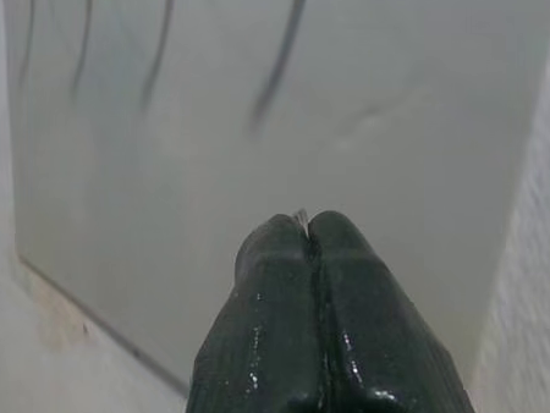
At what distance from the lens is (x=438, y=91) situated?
10.4 cm

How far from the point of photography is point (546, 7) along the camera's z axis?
0.090 metres

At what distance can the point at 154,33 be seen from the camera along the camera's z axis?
0.554 ft

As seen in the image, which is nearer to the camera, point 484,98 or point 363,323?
point 363,323

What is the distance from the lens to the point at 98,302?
9.21 inches

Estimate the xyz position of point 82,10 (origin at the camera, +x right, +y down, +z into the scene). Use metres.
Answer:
(-0.078, -0.079, 0.200)

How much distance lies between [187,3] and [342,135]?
7.1 cm

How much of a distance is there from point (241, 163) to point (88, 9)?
0.104 m

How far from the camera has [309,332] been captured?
2.48 inches

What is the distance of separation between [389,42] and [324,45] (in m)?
0.017

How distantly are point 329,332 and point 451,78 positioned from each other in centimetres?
6.3

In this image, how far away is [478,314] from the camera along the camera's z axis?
0.352 feet

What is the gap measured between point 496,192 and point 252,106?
70mm

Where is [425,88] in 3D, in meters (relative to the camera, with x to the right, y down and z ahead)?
(0.032, -0.025, 0.105)

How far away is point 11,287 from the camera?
322 mm

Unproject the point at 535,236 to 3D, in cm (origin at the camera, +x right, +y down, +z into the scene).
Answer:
(5.1, 0.6, 9.9)

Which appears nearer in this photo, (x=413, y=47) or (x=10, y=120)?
(x=413, y=47)

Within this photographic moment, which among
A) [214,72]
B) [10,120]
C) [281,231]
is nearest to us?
[281,231]

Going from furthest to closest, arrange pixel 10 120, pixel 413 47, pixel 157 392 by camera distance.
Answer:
pixel 10 120
pixel 157 392
pixel 413 47

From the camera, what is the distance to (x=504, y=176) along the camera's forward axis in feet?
0.324

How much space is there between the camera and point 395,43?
10.9 centimetres

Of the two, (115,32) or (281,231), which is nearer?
(281,231)

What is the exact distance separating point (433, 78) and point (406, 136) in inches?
0.52
